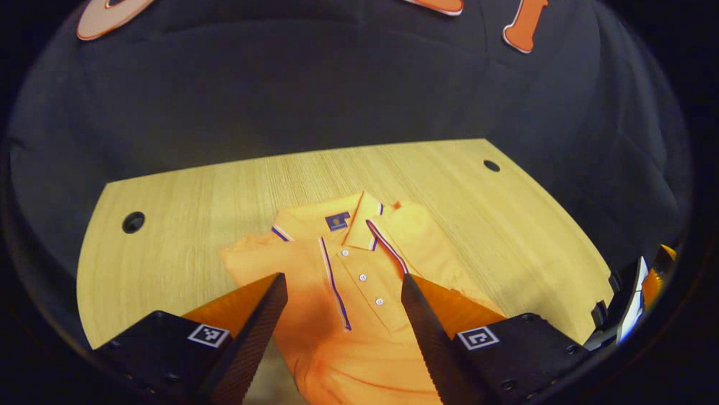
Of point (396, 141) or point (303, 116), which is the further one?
point (396, 141)

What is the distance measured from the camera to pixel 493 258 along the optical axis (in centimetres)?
32.4

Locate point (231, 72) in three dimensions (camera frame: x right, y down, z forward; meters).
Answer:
(-0.210, -0.240, 0.280)

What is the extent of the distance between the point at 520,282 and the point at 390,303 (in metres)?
0.226

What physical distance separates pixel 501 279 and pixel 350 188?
32.1 cm

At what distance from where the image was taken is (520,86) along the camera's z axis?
1.639ft

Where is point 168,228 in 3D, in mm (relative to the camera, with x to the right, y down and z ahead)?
(-319, 59, 289)

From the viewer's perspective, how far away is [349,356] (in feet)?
0.679

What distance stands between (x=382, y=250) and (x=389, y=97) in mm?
343

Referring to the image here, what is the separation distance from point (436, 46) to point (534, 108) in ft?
1.914

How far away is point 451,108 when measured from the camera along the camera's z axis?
1.634 feet

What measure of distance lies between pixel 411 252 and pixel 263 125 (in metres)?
0.365

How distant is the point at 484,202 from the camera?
424 millimetres

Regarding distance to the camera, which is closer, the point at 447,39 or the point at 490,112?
the point at 447,39

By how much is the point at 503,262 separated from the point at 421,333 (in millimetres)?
298

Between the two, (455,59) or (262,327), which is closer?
(262,327)

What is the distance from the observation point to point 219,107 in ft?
1.058

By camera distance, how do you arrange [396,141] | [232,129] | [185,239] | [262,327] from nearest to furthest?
[262,327] < [185,239] < [232,129] < [396,141]

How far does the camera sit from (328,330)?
0.229 meters

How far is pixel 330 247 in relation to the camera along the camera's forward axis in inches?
12.34

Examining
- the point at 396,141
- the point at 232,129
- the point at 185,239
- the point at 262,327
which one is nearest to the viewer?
the point at 262,327

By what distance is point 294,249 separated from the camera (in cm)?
30.3

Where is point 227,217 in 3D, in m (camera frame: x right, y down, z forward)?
(-0.217, 0.032, 0.336)
